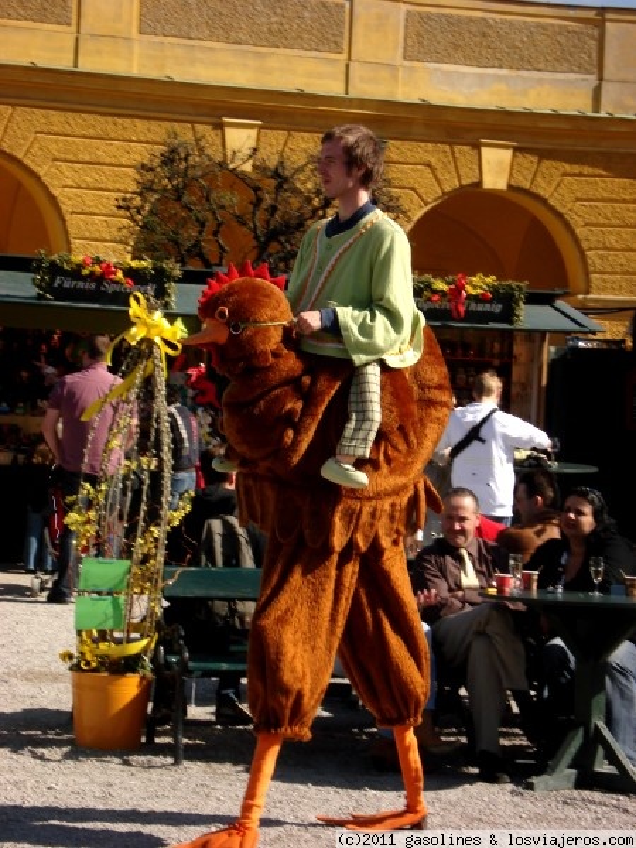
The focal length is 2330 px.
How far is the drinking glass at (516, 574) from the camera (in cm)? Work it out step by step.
Endpoints: (515, 554), (515, 589)
True size ≈ 14.7 cm
Size in the image = 589 - 554 = 35 px
Depth = focal length × true size / size in the image = 2330 × 14.7 / 35 = 978.6 cm
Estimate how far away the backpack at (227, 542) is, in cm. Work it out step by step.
Endpoints: (199, 549), (252, 549)
True size ≈ 26.2 cm
Size in the image = 252 - 199 = 53 px
Depth = focal length × true size / size in the image = 2330 × 26.2 / 53 = 1151.8 cm
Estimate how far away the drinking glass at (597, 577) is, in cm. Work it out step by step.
Endpoints: (597, 556), (597, 593)
True size ≈ 14.9 cm
Size in the image = 593 - 556 = 37 px
Depth = focal length × true size / size in the image = 2330 × 14.9 / 37 = 938.3 cm
